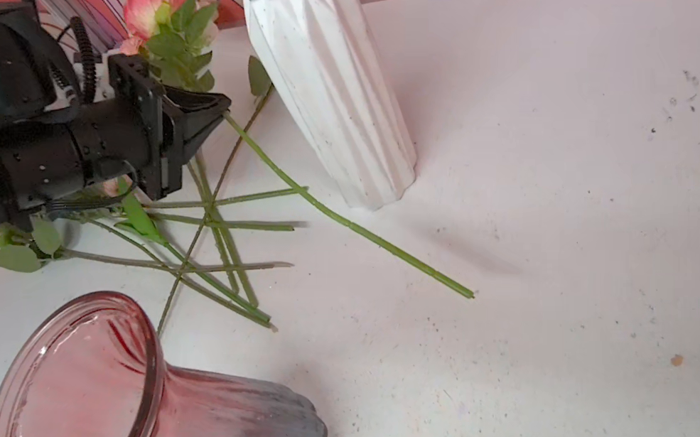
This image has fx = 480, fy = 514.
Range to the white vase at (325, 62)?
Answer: approx. 0.322 m
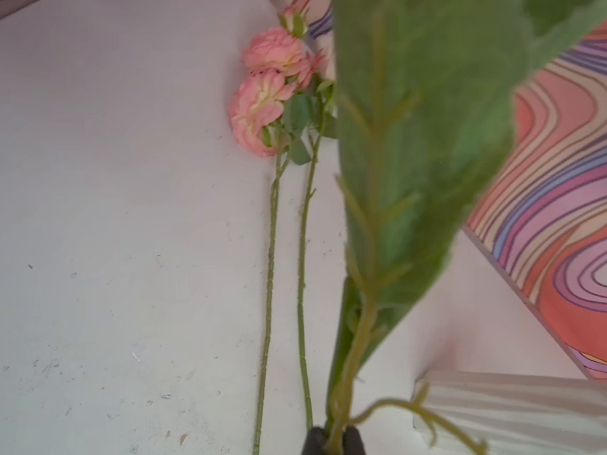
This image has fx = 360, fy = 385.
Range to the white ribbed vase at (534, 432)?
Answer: approx. 0.287 m
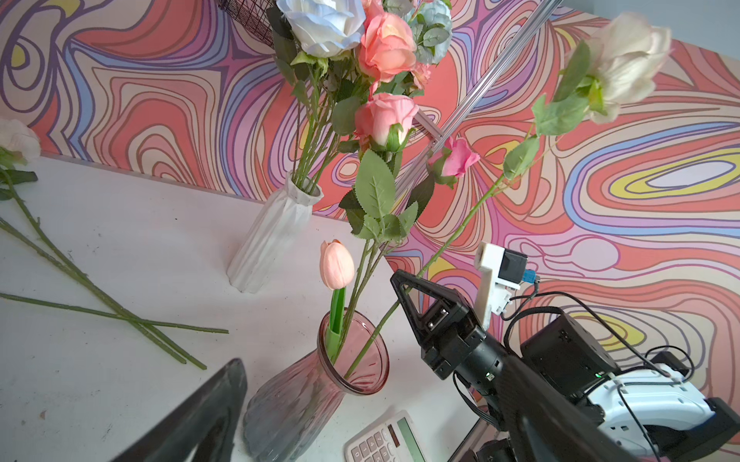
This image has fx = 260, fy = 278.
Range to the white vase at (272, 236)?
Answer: approx. 0.446 m
